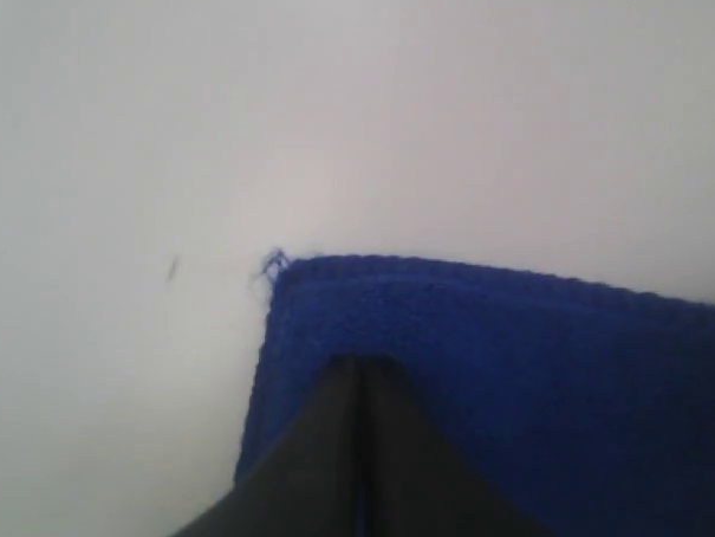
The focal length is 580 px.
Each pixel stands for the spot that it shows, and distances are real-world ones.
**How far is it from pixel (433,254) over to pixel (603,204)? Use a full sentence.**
The actual distance between pixel (433,254) and pixel (603,204) is close to 0.034 meters.

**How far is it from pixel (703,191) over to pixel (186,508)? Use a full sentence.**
The actual distance between pixel (703,191) and pixel (186,508) is close to 0.119 meters.

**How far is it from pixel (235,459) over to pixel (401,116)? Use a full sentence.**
The actual distance between pixel (235,459) and pixel (401,116) is close to 0.079 meters.

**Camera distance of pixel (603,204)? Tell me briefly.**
The camera is separated from pixel (603,204) by 0.112 meters.

